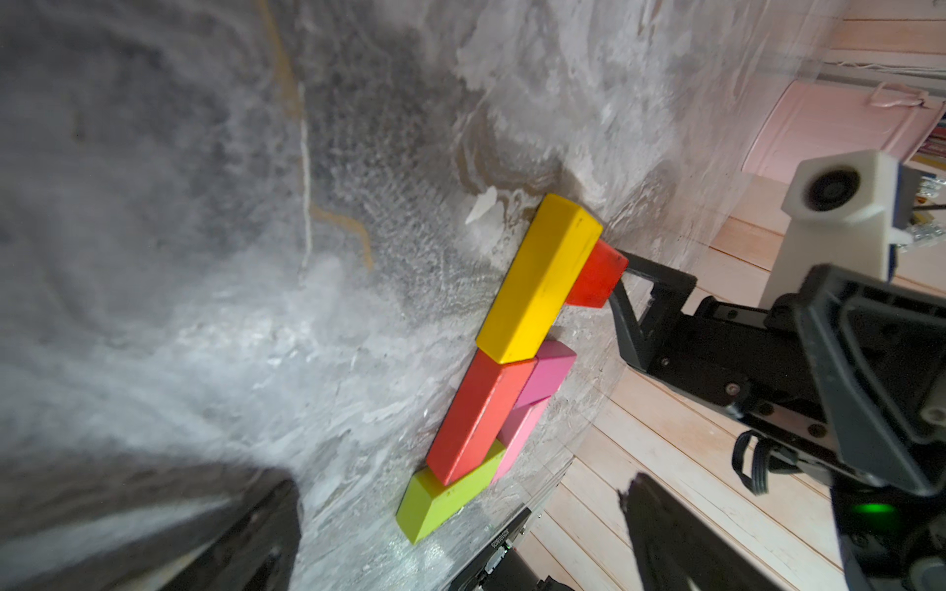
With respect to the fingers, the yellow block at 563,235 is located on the right.
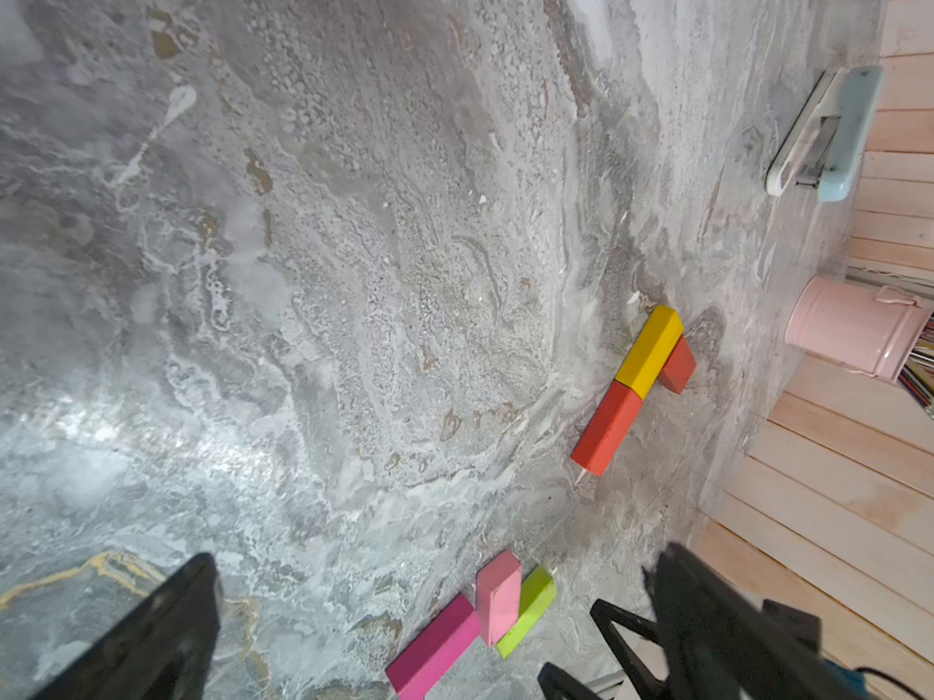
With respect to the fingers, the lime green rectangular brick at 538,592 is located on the right.
